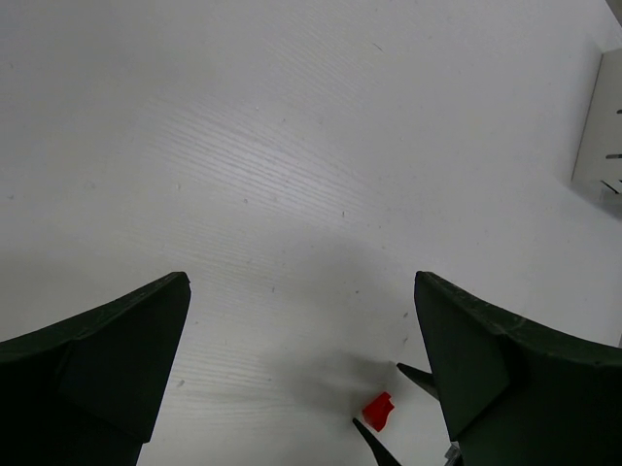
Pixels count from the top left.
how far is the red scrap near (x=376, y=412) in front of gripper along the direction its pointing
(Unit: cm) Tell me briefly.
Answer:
The red scrap near (x=376, y=412) is 1.8 centimetres ahead.
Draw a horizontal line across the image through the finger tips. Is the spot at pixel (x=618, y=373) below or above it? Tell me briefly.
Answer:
In the image, the spot at pixel (x=618, y=373) is below the finger tips.
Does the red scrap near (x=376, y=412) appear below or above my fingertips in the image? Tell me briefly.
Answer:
In the image, the red scrap near (x=376, y=412) is below the fingertips.
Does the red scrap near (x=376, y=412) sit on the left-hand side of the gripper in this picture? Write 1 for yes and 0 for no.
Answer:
0
